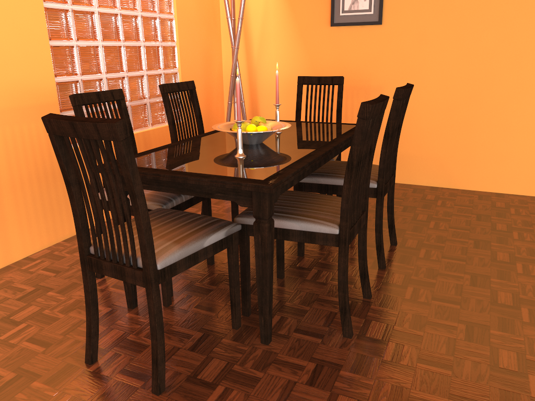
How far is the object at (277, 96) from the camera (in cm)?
218.4
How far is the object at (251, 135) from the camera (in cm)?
198.0
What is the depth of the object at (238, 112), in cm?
168.3
